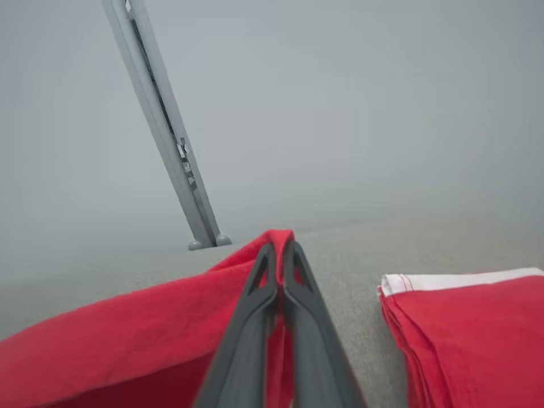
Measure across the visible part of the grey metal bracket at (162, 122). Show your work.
Actual span ≈ 7.5 cm
Endpoints: (149, 128), (181, 116)
Span in the image = √((181 − 149)² + (128 − 116)²) = 34 px
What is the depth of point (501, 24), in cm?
48.2
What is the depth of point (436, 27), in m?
0.495
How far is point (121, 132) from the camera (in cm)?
62.2
